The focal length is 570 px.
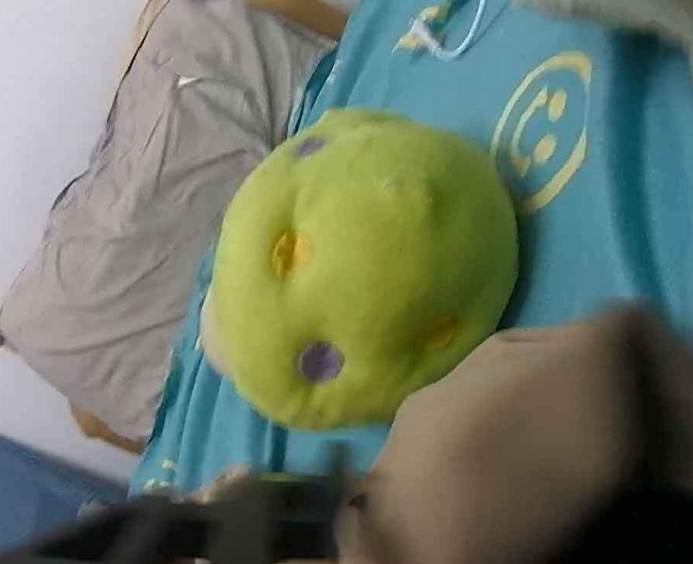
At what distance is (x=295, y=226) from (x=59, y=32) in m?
0.98

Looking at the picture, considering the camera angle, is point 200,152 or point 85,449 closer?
point 200,152

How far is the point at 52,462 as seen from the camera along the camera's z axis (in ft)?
3.48

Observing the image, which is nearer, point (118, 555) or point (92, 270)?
point (118, 555)

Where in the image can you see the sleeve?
(539, 426)

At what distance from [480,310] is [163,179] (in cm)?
65.6

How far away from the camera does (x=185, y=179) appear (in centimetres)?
74.0

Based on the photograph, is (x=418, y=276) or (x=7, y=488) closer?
(x=418, y=276)

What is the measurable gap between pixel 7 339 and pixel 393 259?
88.4cm

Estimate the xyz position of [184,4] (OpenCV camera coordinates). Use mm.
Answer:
(-246, -413, 763)

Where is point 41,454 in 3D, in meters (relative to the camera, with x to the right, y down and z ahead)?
(-0.654, 0.348, 1.057)

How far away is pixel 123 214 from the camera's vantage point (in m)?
0.74

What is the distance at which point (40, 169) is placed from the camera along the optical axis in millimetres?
930

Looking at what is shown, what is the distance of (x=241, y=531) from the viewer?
76 mm

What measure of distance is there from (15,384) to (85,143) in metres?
0.49

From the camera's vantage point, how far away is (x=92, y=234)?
0.76 m

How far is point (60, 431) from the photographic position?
104.4cm

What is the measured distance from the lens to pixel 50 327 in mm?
788
